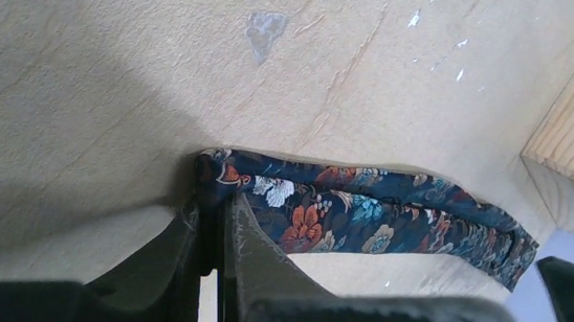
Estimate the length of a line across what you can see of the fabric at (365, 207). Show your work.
Physical span ≈ 4.4 cm
Edges: (358, 252), (372, 168)
Span in pixels = √((372 − 358)² + (252 − 168)²) = 85 px
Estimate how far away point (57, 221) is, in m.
0.127
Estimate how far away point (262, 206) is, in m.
0.166
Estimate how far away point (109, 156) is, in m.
0.129
